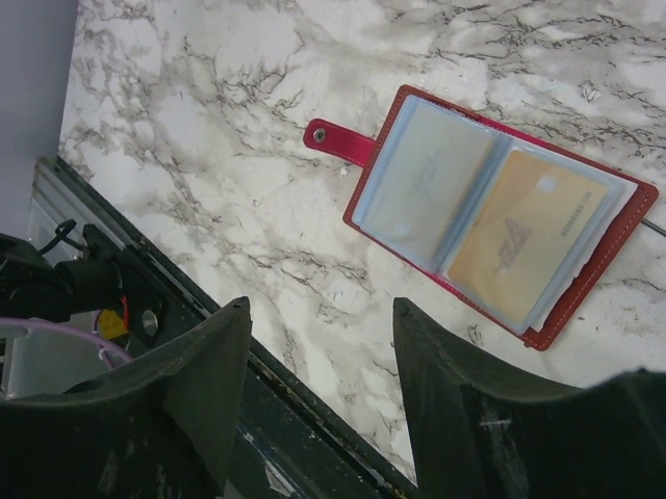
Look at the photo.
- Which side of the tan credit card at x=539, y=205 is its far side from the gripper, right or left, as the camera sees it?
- right
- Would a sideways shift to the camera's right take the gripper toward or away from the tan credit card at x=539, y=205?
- toward
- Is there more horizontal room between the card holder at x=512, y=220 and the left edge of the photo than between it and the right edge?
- yes
